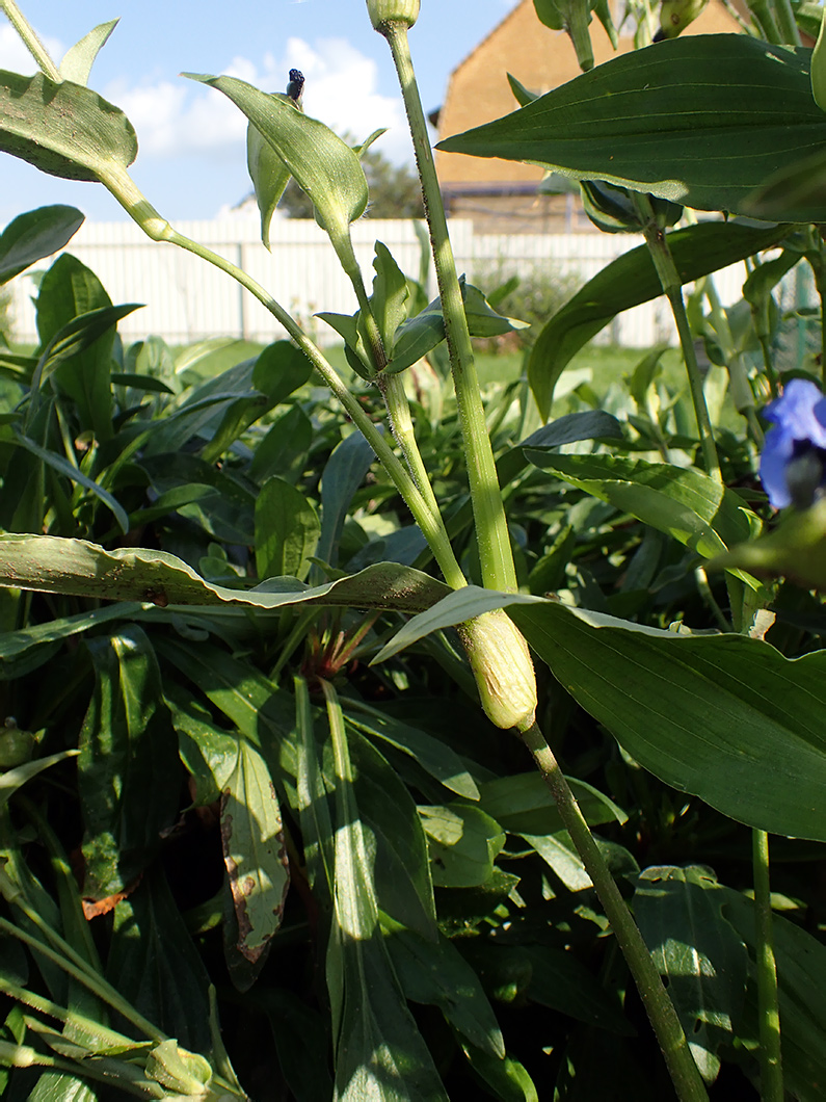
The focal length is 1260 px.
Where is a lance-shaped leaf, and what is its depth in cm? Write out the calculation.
Position in the image: (125, 761)
Edge pixels: (117, 892), (129, 627)
Apparent span = √((129 - 117)² + (892 - 627)²) = 265 px
True span ≈ 10.0 cm
Distance from the camera = focal length · true span / apparent span = 1260 · 10.0 / 265 = 47.5 cm
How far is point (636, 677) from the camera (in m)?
0.363
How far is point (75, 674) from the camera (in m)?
0.495
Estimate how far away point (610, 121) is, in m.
0.394
